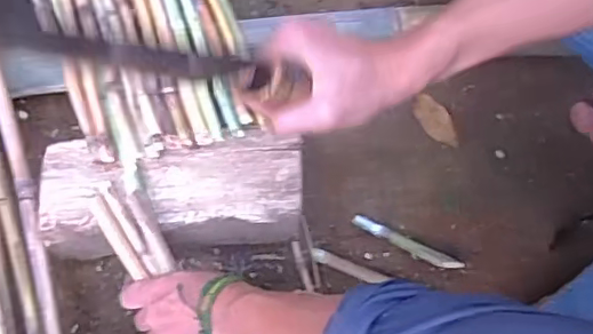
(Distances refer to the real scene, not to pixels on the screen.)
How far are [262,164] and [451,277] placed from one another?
275 mm

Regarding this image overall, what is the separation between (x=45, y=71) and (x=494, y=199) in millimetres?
561

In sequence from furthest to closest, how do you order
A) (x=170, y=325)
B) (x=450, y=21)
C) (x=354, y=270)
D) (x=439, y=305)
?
(x=354, y=270) → (x=170, y=325) → (x=450, y=21) → (x=439, y=305)

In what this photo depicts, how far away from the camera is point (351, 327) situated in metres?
0.39

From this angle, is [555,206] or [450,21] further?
[555,206]

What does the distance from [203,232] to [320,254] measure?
14.8cm

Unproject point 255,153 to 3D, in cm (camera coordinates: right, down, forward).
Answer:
(-4.2, -1.3, 65.1)

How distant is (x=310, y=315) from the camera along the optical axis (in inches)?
17.33

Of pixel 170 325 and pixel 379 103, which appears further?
pixel 170 325

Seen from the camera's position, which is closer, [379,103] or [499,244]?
[379,103]

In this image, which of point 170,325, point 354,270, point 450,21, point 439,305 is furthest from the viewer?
point 354,270

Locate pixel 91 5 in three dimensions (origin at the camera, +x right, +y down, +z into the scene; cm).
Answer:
(-22.0, -17.4, 68.8)

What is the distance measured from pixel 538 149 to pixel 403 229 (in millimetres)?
197

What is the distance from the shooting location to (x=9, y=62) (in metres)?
0.75

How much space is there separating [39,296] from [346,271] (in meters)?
0.33

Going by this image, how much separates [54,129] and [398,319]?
560mm

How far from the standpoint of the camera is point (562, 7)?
1.366 feet

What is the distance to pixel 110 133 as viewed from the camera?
0.65 meters

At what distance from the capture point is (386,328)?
375mm

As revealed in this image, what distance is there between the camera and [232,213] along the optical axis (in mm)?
645

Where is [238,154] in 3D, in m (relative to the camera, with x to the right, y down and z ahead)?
(-0.059, -0.012, 0.652)

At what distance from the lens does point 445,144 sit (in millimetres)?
792

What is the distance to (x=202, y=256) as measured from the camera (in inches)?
29.75
